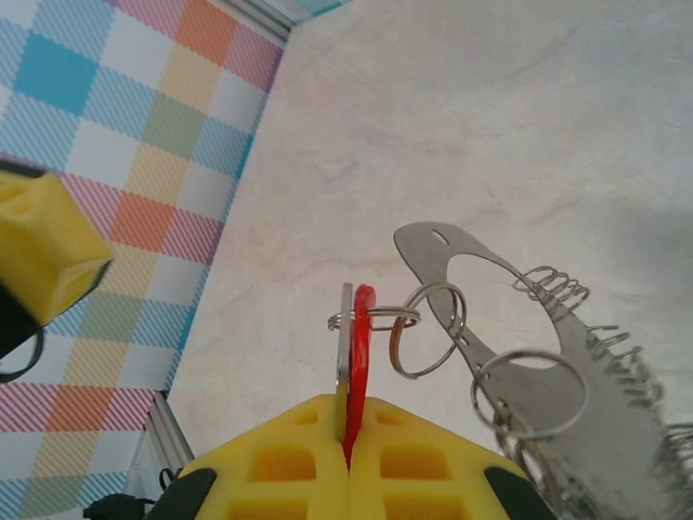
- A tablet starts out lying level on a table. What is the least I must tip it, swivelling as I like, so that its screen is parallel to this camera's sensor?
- 52°.
